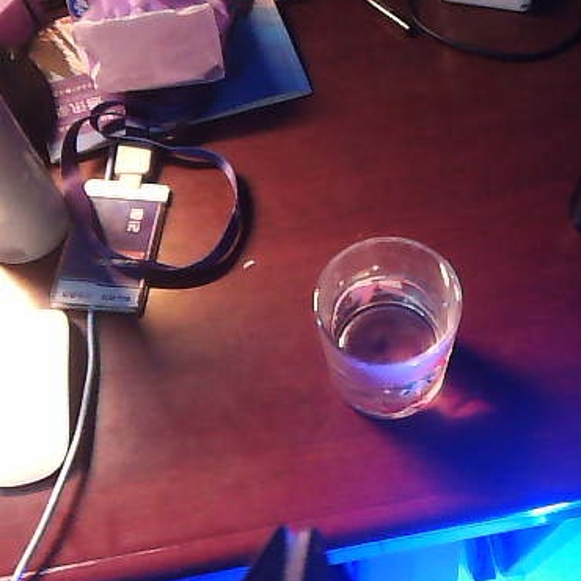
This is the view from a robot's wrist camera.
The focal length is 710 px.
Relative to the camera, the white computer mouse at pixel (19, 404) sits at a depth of 44.2 centimetres.
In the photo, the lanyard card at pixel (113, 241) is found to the left of the gripper.
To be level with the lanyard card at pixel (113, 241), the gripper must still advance 38.0 centimetres.
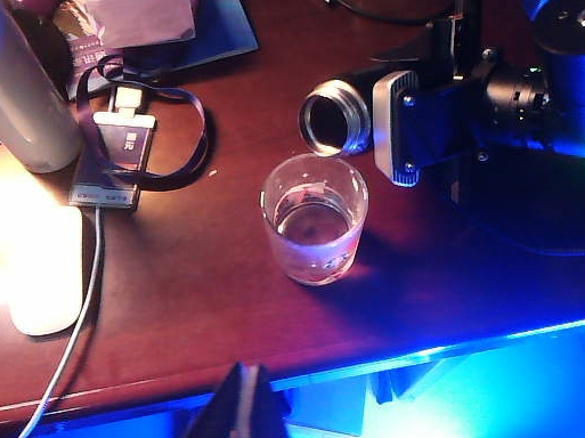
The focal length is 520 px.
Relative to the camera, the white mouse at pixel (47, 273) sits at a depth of 44.1 centimetres.
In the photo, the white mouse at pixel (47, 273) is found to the left of the gripper.
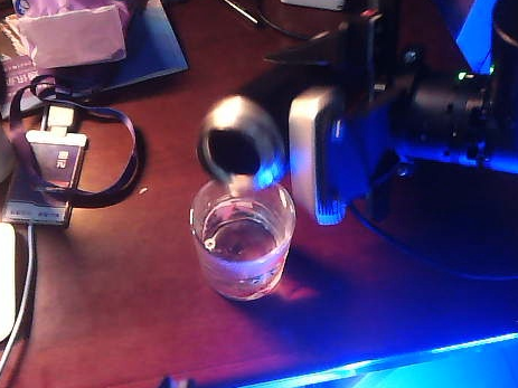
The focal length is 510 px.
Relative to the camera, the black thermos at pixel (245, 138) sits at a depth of 29.7 centimetres.
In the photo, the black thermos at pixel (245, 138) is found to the right of the gripper.
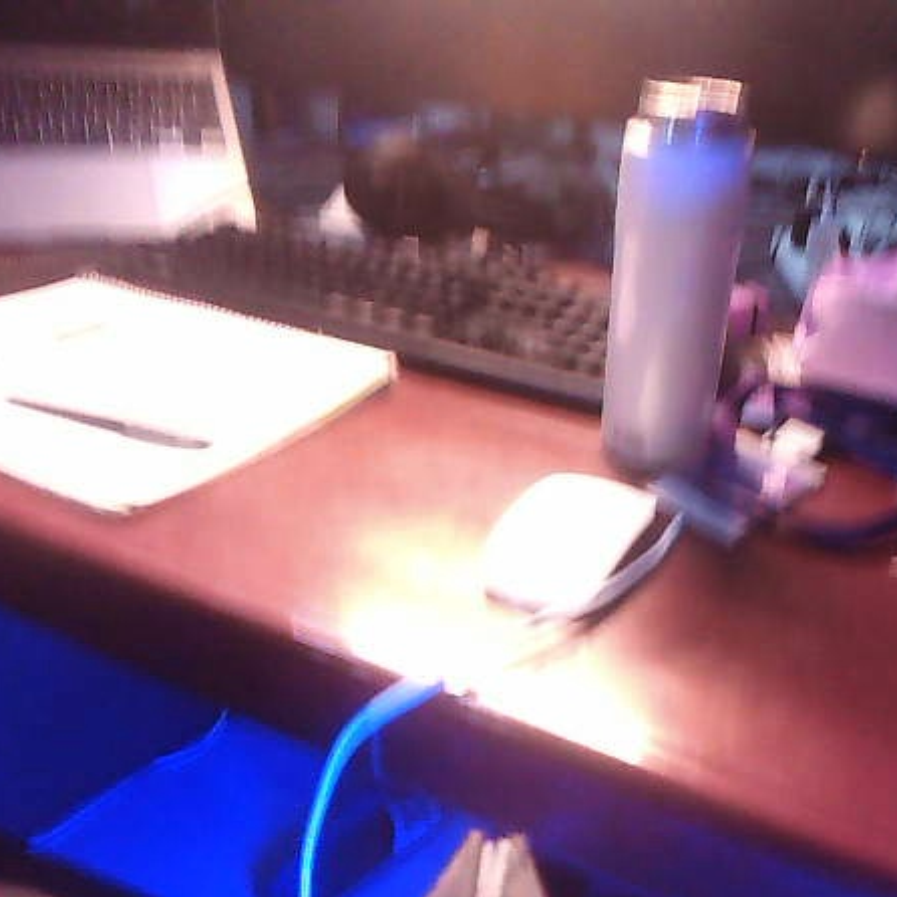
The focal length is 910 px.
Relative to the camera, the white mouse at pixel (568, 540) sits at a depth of 43.4 centimetres.
